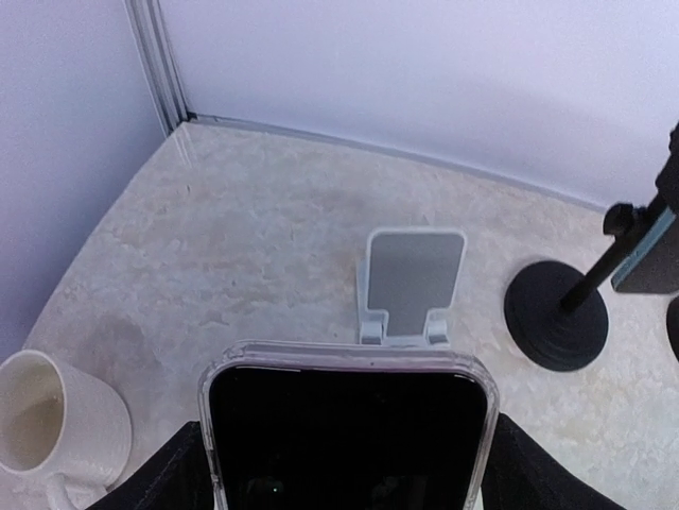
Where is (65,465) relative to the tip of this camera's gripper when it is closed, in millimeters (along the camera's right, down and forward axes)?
(-179, 84, 74)

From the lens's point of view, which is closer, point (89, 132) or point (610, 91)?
point (610, 91)

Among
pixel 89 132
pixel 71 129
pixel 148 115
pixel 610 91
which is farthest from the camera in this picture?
pixel 148 115

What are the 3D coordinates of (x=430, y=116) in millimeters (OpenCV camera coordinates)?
(105, -163, 411)

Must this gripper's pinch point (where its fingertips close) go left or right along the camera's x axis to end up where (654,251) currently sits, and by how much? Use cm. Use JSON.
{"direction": "right", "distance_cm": 16.5}

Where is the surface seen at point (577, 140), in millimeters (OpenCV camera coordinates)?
(276, -134, 362)

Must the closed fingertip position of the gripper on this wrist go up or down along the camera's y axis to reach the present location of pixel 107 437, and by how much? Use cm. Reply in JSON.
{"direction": "down", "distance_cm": 8.0}

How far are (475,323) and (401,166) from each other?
203mm

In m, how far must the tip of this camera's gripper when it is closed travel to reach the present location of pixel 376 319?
0.18

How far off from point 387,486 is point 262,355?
0.154 ft

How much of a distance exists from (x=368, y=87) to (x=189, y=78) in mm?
258

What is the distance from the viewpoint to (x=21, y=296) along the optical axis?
0.31 m

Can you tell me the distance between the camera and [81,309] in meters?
0.31

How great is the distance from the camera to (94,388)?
0.23 metres

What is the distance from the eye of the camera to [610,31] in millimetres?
251

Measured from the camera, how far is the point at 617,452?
0.23 m

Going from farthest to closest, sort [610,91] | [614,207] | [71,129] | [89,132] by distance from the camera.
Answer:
[89,132]
[71,129]
[610,91]
[614,207]

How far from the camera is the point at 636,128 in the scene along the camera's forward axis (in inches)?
12.42

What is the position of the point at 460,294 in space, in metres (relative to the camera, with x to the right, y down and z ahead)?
(0.109, 0.035, 0.328)

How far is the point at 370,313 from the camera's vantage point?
27.3 centimetres

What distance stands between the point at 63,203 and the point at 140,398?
0.26 m

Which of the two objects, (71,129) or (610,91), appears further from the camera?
(71,129)

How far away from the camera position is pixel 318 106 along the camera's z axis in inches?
17.56

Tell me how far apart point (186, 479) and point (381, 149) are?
1.445ft

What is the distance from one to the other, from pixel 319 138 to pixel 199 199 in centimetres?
17.1

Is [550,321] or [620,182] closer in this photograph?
[550,321]

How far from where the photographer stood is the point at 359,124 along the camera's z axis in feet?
1.48
